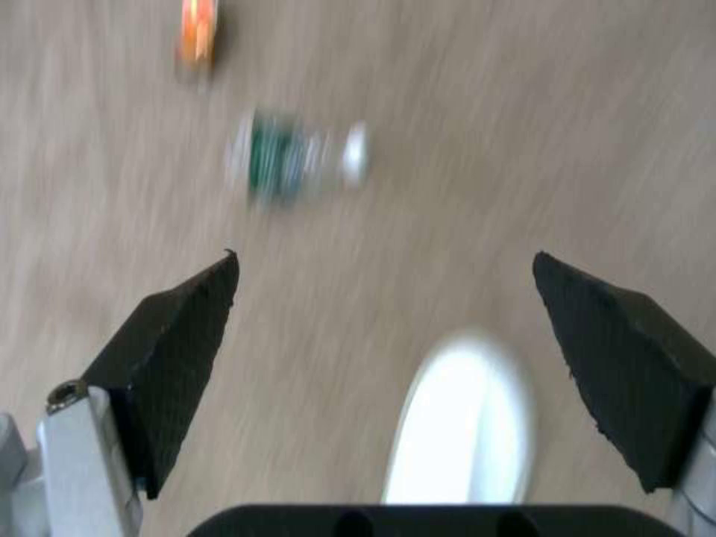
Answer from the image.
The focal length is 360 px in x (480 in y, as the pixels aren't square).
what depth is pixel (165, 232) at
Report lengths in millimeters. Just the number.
533
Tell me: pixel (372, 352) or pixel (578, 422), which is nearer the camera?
pixel (578, 422)
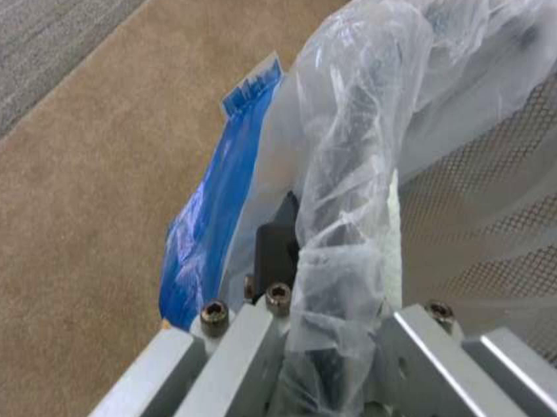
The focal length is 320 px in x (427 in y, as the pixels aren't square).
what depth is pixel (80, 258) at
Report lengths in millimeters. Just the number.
444
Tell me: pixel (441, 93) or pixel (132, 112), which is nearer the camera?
pixel (441, 93)
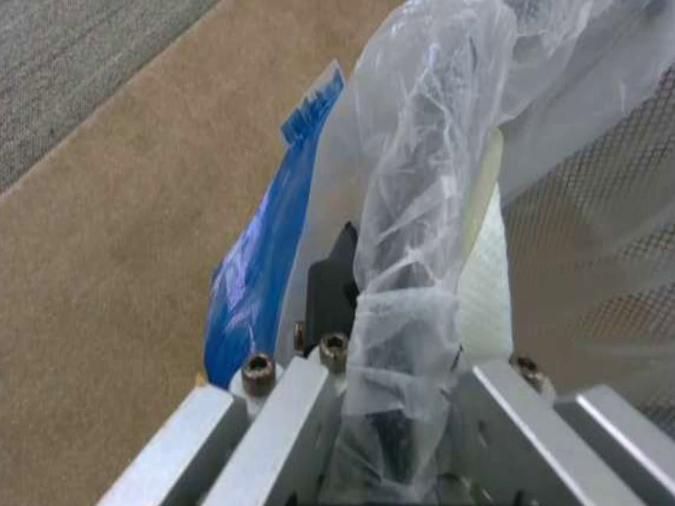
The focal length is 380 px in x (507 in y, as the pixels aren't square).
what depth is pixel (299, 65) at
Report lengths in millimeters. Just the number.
730
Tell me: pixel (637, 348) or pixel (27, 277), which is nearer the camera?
pixel (637, 348)
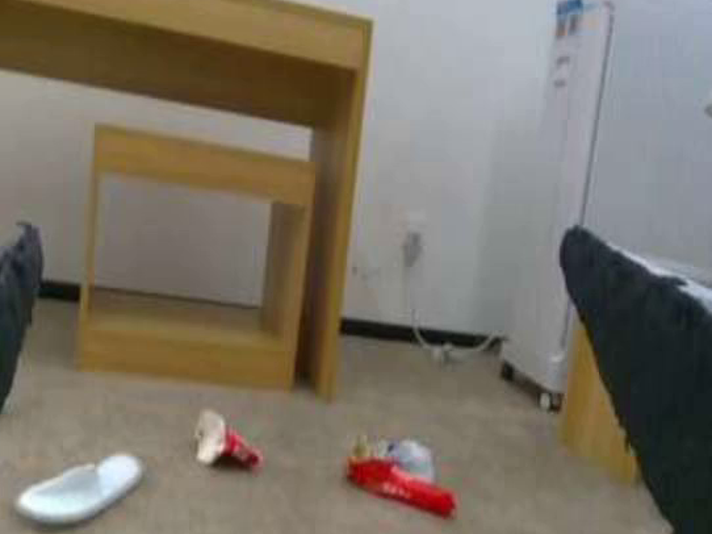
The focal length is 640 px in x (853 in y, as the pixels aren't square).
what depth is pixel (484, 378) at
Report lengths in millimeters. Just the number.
2246
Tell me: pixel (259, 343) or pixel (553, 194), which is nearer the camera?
pixel (259, 343)
